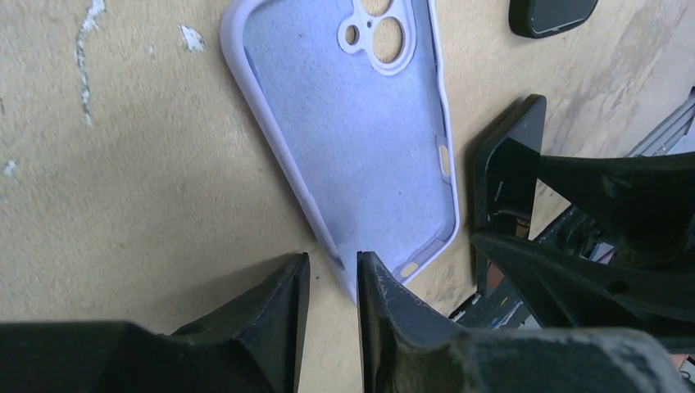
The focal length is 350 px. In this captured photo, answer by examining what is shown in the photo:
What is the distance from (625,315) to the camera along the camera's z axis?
16.0 cm

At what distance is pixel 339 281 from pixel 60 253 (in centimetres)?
10.6

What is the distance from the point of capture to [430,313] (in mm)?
83

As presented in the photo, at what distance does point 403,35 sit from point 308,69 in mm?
46

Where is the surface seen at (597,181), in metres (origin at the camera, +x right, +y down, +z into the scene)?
(0.156, -0.012, 0.222)

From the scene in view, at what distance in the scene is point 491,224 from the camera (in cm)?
22.2

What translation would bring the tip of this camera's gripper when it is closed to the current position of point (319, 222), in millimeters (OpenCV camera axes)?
(-5, -16, -10)

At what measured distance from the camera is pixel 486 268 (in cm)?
25.2

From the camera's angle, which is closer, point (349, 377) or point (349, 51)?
point (349, 51)

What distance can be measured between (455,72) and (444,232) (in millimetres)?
89

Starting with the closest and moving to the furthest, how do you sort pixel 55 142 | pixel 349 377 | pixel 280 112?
pixel 55 142, pixel 280 112, pixel 349 377

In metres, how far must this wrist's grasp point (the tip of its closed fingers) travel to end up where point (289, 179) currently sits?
0.041

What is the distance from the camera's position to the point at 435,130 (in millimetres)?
169

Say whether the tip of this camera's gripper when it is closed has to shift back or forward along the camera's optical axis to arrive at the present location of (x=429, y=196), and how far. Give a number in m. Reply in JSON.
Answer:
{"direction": "forward", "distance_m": 0.038}

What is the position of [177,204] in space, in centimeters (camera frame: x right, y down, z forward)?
(-5.5, 0.1, 11.0)

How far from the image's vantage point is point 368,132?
14.4cm

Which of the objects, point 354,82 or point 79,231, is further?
point 354,82

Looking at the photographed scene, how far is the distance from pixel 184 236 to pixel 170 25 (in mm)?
63

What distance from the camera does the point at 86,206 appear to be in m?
0.095

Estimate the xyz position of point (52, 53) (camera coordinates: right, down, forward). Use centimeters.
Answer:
(-6.8, -3.3, 7.9)

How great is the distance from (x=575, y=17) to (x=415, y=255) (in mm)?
160

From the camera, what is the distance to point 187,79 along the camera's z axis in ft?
0.321

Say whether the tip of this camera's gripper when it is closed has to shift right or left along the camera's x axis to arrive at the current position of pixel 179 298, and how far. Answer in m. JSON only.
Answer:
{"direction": "left", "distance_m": 0.053}

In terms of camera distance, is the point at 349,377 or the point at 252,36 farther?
the point at 349,377

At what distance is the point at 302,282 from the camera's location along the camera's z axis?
134 millimetres

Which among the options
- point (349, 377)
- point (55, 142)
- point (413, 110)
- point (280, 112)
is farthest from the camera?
point (349, 377)
